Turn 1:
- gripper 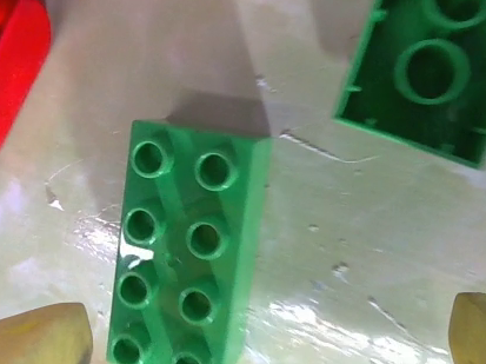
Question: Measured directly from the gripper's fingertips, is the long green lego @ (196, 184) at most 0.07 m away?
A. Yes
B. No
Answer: A

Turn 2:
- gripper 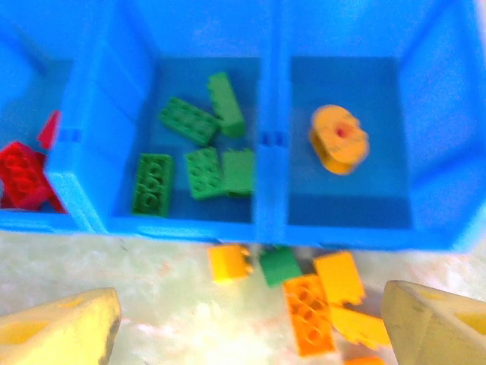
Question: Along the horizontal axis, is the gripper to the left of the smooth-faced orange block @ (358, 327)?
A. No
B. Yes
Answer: B

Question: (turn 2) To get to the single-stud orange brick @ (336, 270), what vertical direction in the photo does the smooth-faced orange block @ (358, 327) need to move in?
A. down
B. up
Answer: B

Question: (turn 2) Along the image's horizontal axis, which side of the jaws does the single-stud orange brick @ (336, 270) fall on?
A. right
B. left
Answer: A

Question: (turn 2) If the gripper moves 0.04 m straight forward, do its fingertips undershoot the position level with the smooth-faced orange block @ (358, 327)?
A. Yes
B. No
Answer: A

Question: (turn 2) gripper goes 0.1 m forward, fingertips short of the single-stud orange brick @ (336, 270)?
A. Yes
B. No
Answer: A

